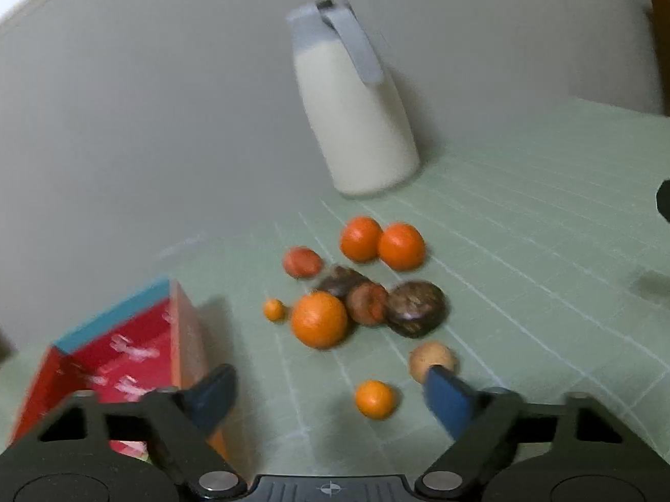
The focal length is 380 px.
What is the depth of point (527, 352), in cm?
19.7
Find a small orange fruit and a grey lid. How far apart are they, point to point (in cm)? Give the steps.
Small orange fruit: pixel (318, 314), depth ≈ 25.5 cm
Grey lid: pixel (318, 22), depth ≈ 38.2 cm
Difference across the image ≈ 33.0 cm
Depth difference = 38.2 − 25.5 = 12.7 cm
Straight-line distance = √(difference across the image² + depth difference²) = √(33.0² + 12.7²) = 35.4 cm
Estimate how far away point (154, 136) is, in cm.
50.9
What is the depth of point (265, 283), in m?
0.391
